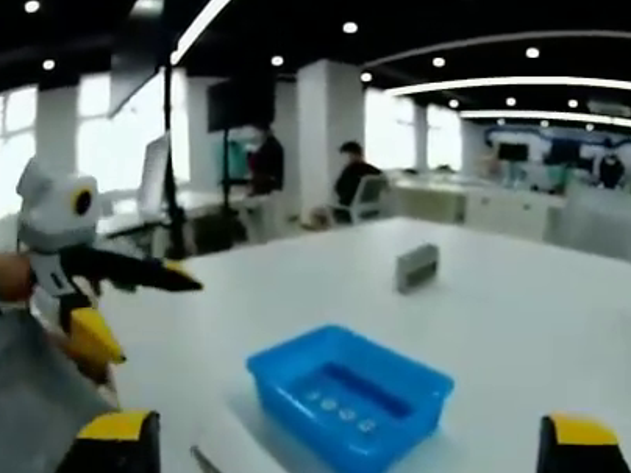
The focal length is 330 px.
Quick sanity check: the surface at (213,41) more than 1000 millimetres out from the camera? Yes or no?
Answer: yes
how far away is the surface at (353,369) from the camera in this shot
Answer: 34.8 centimetres, roughly.
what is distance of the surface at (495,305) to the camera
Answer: The surface at (495,305) sits about 51.3 centimetres away.
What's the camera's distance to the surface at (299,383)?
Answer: Close to 34.3 centimetres.
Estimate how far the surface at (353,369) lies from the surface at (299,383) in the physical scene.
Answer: About 6.3 centimetres.
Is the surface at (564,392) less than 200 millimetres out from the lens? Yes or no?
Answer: no
